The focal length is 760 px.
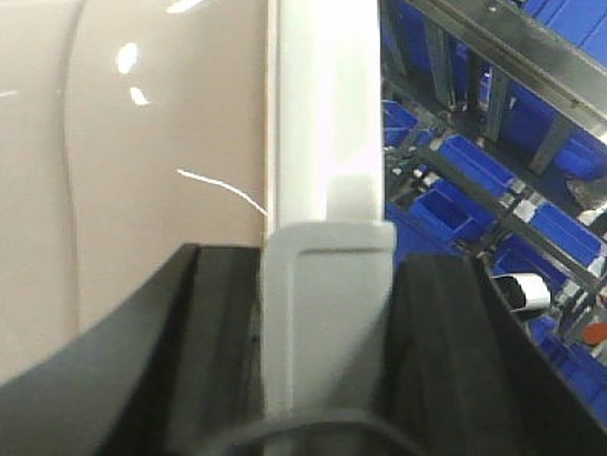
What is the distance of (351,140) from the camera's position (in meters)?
0.105

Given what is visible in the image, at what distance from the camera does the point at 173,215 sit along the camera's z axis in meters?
0.132

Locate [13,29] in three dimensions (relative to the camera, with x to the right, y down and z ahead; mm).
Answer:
(-60, -40, 154)

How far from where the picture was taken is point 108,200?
0.447ft

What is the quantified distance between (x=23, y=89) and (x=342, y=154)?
7.6cm

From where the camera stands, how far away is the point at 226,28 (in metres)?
0.139

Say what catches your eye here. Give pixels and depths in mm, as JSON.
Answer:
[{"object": "white bin", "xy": [11, 192], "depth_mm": 145}]

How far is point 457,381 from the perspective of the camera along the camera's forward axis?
0.286 ft

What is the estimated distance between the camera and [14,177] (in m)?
0.145

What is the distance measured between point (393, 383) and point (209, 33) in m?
0.075

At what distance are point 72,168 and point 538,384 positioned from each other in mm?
90

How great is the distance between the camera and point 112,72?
14.1 centimetres

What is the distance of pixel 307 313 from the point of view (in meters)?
0.099

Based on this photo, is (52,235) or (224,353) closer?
(224,353)

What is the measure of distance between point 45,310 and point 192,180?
3.9 centimetres

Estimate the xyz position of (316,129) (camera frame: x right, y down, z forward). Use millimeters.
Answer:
(2, -14, 105)
